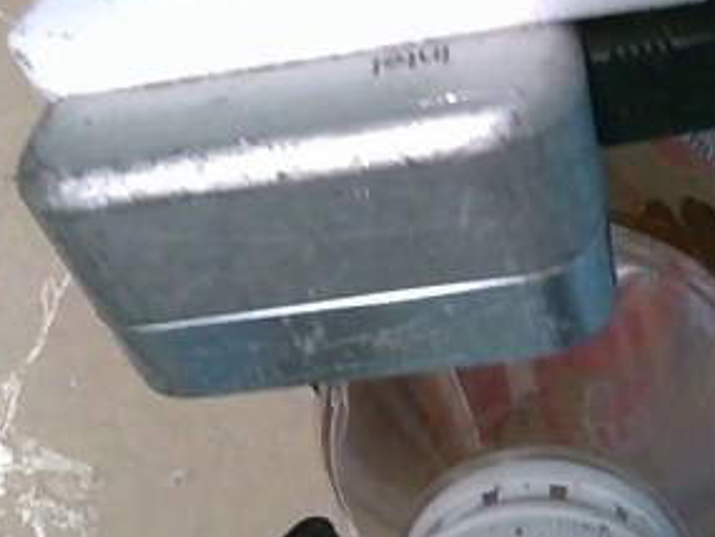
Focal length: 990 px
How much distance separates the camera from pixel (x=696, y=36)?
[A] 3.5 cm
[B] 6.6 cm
[B]
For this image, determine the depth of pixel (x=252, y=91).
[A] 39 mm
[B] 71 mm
[B]
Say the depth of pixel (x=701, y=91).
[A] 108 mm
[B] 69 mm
[B]
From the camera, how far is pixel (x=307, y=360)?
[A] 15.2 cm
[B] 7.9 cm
[B]
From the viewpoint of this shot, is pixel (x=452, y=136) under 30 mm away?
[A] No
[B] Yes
[A]
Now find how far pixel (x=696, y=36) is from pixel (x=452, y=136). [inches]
0.8 in
